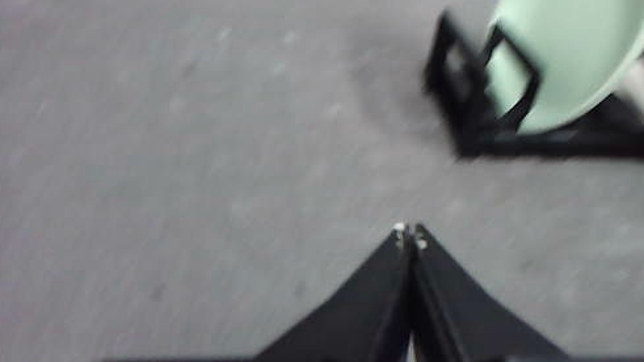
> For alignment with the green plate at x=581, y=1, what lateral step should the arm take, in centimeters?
right: 15.1 cm
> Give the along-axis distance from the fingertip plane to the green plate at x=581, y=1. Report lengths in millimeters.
416 mm
